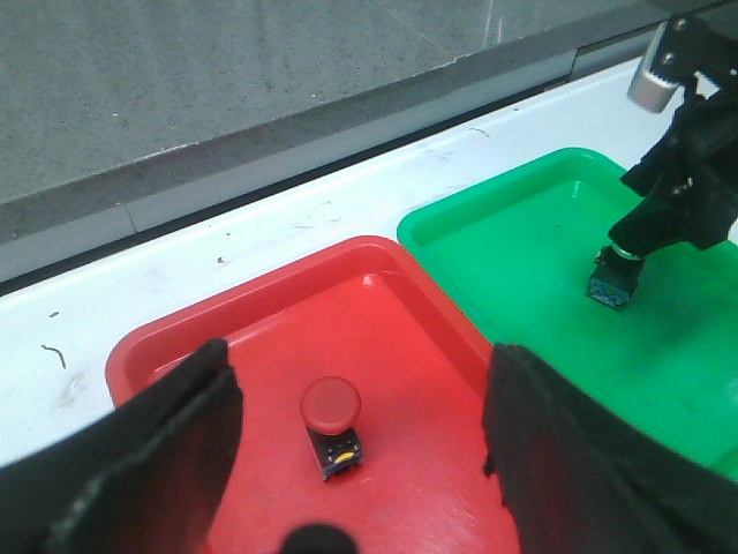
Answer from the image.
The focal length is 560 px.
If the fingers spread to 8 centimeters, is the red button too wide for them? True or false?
False.
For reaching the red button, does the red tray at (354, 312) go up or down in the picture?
Down.
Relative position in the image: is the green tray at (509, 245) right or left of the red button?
Right.
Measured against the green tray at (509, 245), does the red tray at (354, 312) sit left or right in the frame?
Left.
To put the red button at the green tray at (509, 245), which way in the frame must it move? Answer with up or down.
Up.
